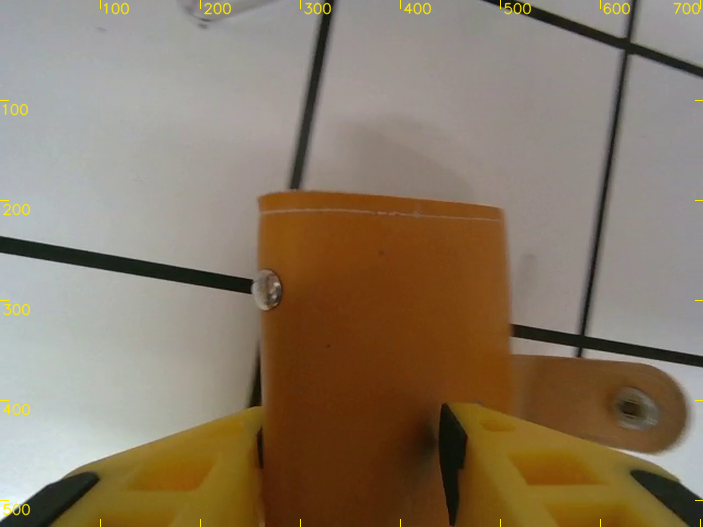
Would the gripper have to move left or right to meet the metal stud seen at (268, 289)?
Left, judging by the image.
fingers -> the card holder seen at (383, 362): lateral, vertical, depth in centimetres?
0.5 cm right, 1.5 cm up and 0.3 cm forward, gripper frame.
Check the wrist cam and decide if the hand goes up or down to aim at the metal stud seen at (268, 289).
Up, toward the metal stud seen at (268, 289).
